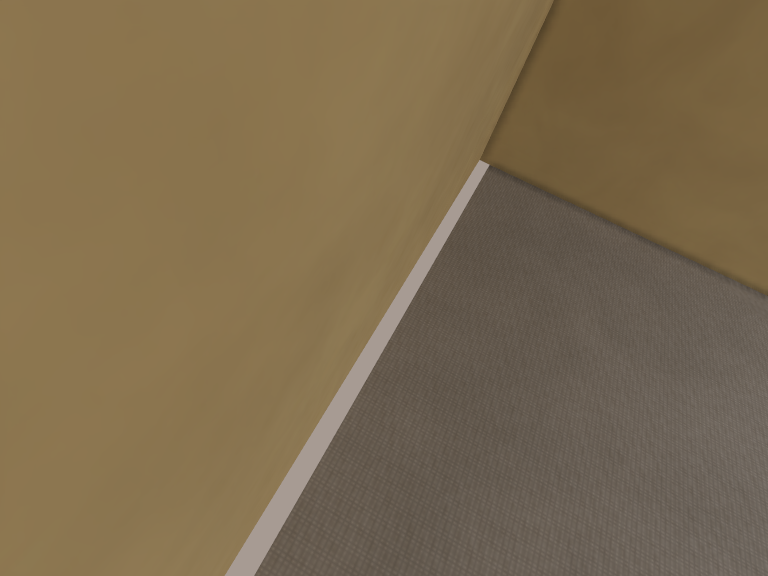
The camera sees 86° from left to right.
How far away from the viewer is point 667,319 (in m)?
1.485

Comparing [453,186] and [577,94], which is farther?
[577,94]

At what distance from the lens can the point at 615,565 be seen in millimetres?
961

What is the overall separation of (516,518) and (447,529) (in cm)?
17.7

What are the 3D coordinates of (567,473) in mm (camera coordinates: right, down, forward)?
(478, 483, 1068)

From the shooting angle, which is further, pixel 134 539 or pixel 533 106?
pixel 533 106

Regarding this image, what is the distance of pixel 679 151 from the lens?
1480mm

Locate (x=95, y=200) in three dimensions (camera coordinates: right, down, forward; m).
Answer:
(-0.090, -0.027, 0.128)

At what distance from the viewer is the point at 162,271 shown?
0.575 feet

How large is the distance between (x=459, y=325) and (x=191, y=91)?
1.190 m

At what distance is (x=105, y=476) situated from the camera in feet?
0.701

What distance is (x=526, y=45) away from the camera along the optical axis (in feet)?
4.031

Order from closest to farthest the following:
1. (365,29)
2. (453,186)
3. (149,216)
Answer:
(149,216)
(365,29)
(453,186)

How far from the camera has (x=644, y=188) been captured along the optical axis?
161.8cm

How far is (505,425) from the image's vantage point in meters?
1.112

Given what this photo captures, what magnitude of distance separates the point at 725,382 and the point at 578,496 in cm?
75.3

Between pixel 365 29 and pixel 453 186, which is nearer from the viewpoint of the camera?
pixel 365 29

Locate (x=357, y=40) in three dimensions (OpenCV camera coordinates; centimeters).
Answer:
(-1.5, -14.2, 23.5)

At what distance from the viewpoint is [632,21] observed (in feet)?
4.254

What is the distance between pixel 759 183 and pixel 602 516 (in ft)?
4.213

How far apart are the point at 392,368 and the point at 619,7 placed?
1.325m

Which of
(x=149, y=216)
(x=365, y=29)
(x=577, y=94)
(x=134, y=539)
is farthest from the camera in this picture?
(x=577, y=94)

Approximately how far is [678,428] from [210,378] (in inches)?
55.73
